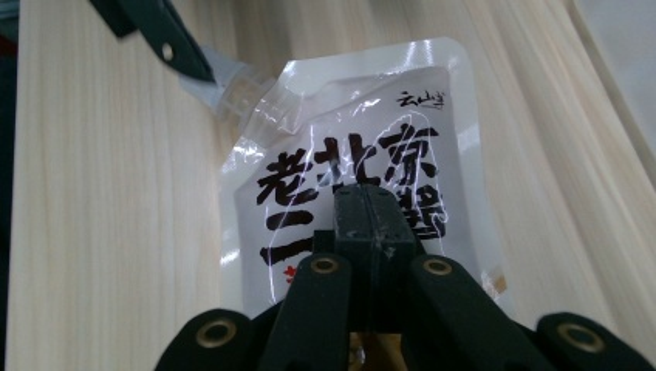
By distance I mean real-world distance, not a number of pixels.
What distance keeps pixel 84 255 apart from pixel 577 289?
16.4 centimetres

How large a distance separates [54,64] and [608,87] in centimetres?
21.5

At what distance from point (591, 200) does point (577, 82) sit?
0.151 ft

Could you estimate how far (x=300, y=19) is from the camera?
139mm

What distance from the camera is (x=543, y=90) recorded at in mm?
126

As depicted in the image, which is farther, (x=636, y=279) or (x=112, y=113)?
(x=112, y=113)

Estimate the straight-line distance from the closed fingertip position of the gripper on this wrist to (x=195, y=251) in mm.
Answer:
55

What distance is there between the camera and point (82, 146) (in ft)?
0.412

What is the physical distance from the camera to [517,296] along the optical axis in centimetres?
10.6

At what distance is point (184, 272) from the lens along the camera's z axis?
112 millimetres

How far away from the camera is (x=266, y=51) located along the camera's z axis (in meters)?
0.135

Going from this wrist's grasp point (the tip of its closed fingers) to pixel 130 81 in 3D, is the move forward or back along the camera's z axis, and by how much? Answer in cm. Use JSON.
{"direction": "forward", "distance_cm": 2.1}

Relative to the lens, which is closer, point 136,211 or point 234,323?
point 234,323

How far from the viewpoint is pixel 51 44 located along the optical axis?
13.8 centimetres

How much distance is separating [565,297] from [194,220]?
0.125 metres

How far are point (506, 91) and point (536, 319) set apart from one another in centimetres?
8.0

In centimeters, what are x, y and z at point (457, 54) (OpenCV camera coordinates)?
(5.1, -5.2, 13.1)

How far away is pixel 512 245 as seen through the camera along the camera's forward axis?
11.0cm

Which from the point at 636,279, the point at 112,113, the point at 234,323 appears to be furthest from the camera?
the point at 112,113

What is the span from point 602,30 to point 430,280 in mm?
122

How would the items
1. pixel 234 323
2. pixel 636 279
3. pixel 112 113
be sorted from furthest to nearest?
pixel 112 113
pixel 636 279
pixel 234 323

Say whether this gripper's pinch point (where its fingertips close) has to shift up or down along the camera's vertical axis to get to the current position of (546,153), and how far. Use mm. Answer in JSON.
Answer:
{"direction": "up", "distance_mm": 20}

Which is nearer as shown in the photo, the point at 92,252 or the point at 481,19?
the point at 92,252

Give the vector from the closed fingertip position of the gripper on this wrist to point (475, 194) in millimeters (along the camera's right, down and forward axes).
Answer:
(42, -6, 3)

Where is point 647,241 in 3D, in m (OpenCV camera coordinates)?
(0.104, 0.018, 0.109)

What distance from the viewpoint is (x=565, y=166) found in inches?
4.61

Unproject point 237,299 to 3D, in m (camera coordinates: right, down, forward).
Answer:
(-0.029, 0.037, 0.109)
